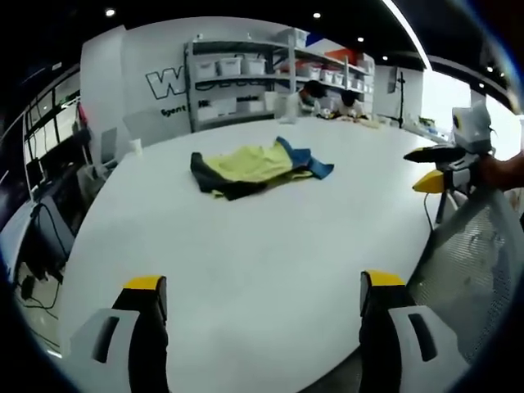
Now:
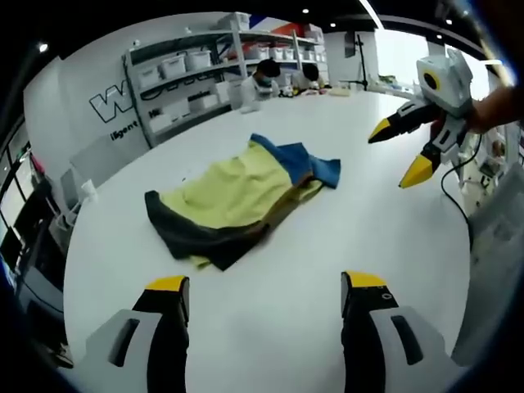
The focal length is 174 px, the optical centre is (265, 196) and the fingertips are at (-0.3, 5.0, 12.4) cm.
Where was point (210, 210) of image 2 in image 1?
[233, 171]
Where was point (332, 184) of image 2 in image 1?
[319, 176]
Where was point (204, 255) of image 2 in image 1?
[221, 190]
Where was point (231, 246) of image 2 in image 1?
[239, 188]
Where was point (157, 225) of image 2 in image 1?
[196, 171]
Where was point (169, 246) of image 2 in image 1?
[200, 185]
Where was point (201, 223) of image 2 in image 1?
[226, 177]
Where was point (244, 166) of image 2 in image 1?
[263, 152]
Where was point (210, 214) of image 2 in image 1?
[232, 173]
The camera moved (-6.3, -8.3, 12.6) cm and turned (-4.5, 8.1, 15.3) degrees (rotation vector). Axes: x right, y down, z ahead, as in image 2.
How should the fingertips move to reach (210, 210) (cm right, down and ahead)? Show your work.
Match in image 1: (233, 171)
Lens distortion: small
Without the rotation = (233, 171) rotated by (4.5, -8.1, -15.3) degrees = (199, 169)
Shift in y = 169 - 210 = -41 px
Pixels from centre = 169 - 196 = -27 px
Depth = (focal length * move down - pixels from centre * move ahead) / shift = (174 * (-8.3) - (-27) * 12.6) / (-41) = (-1444.2 - (-340.2)) / (-41) = -1104 / (-41) = 26.9 cm
Right of the camera ≈ -8.7 cm
Down from the camera ≈ 2.2 cm
From the fingertips = (right, down, depth) - fingertips = (-8.7, 2.2, 26.9) - (-0.3, 5.0, 12.4) = (-8.4, -2.8, 14.5) cm
Would closing now pinch that exact spot? no
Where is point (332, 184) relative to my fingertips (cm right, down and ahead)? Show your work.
Match in image 1: (319, 176)
Lens distortion: small
Without the rotation = (319, 176) rotated by (4.5, -8.1, -15.3) degrees = (285, 153)
Shift in x = 285 - 332 = -47 px
Pixels from centre = 285 - 265 = 20 px
Depth = (focal length * move right - pixels from centre * move ahead) / shift = (174 * (-6.3) - 20 * 12.6) / (-47) = (-1096.2 - 252) / (-47) = -1348.2 / (-47) = 28.7 cm
Right of the camera ≈ 11.5 cm
Down from the camera ≈ -2.0 cm
From the fingertips = (right, down, depth) - fingertips = (11.5, -2.0, 28.7) - (-0.3, 5.0, 12.4) = (11.8, -7.0, 16.3) cm
Would closing now pinch that exact spot? no
